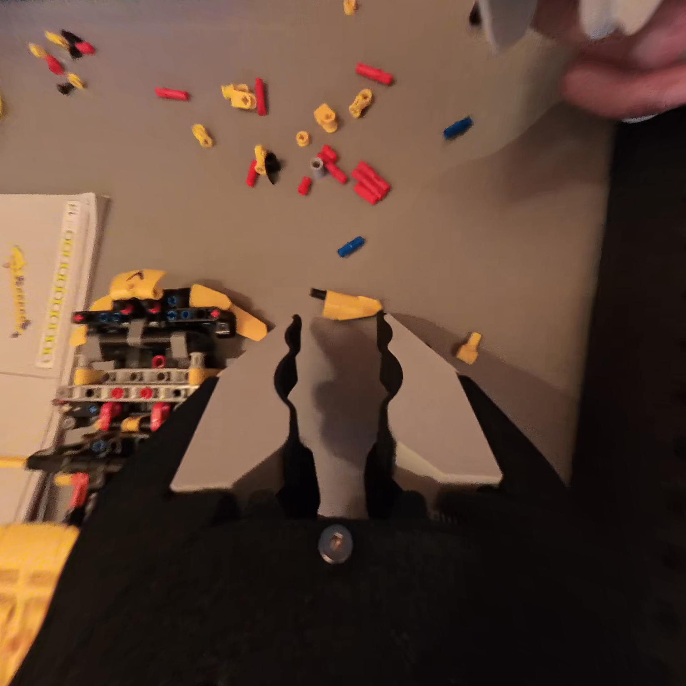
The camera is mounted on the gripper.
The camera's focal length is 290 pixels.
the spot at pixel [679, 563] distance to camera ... 11.2 cm
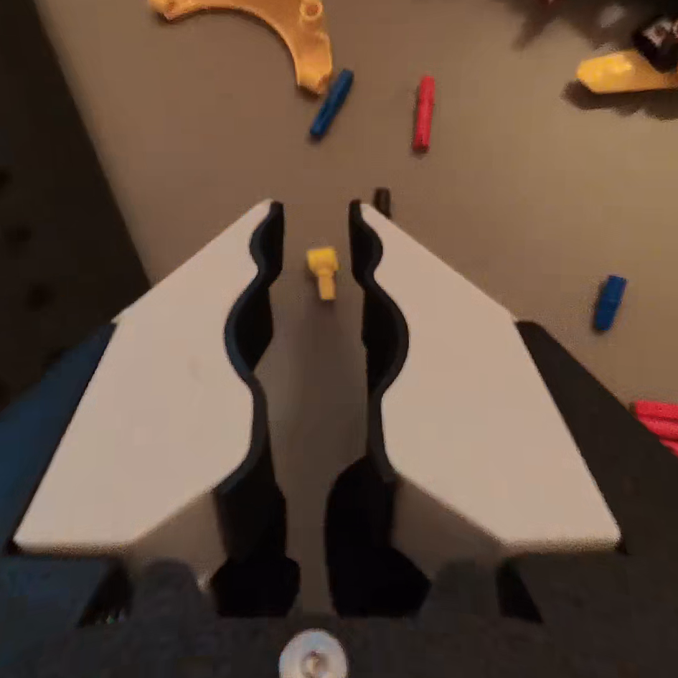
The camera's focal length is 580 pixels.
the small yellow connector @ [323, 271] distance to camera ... 17.7 cm
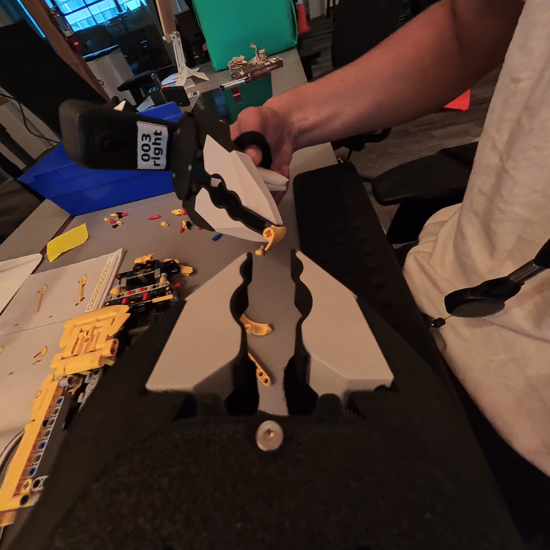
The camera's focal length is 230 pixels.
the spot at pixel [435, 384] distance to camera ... 6.4 cm
